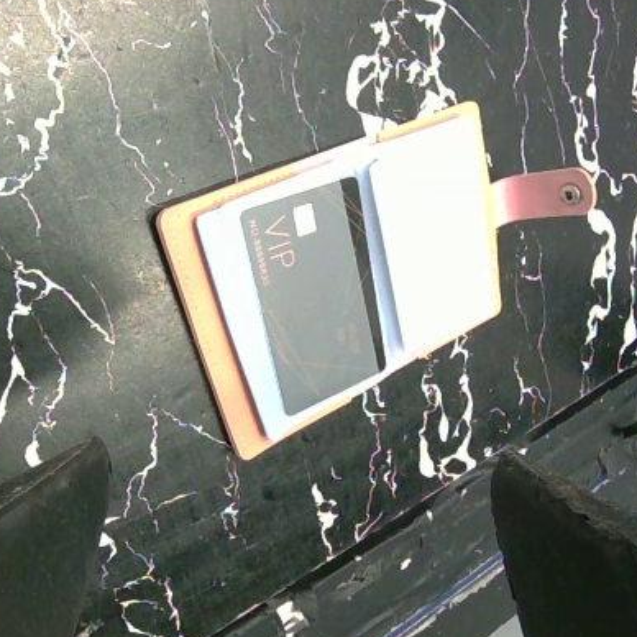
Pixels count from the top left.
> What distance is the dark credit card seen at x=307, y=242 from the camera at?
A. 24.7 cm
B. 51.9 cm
A
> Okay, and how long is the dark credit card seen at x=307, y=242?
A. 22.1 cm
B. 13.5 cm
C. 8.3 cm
C
